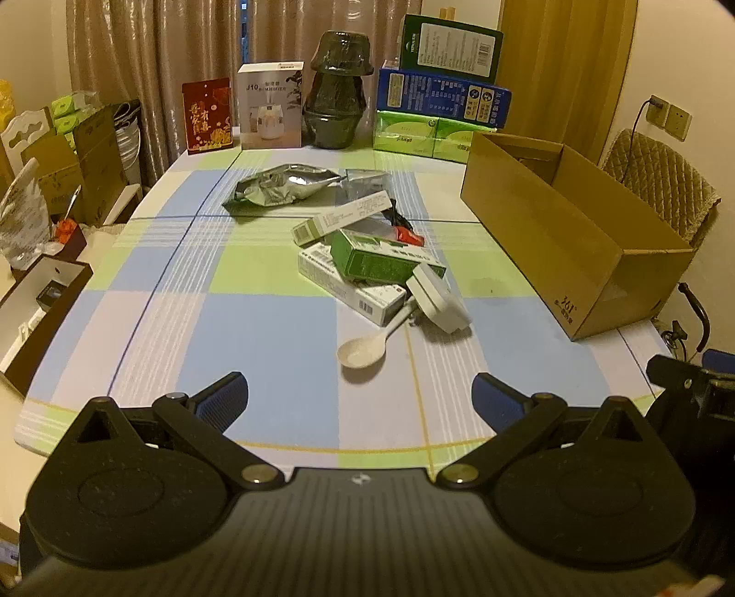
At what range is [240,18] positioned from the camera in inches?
43.47

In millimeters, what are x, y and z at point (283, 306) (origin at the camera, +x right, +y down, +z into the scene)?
(-81, 15, 357)

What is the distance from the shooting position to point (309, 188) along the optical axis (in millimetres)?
496

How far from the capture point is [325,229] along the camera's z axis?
38.5 centimetres

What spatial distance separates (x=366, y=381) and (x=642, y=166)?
3.249 feet

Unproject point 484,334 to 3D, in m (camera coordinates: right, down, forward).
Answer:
(0.132, 0.044, 0.346)

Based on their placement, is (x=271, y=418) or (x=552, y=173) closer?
(x=271, y=418)

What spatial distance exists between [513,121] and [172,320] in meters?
0.962

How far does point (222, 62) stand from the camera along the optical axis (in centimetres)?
126.5

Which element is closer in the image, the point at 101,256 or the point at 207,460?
the point at 207,460

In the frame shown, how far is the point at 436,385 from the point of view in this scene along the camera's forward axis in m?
0.297

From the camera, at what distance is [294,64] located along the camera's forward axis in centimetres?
58.6

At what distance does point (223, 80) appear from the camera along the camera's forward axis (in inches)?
21.76

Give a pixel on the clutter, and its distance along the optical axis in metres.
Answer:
(377,266), 0.335 metres

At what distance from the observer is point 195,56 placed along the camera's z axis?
1204 millimetres

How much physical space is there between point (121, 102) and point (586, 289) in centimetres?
199.8

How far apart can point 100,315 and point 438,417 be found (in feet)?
1.245

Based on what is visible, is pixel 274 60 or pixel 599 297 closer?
pixel 599 297
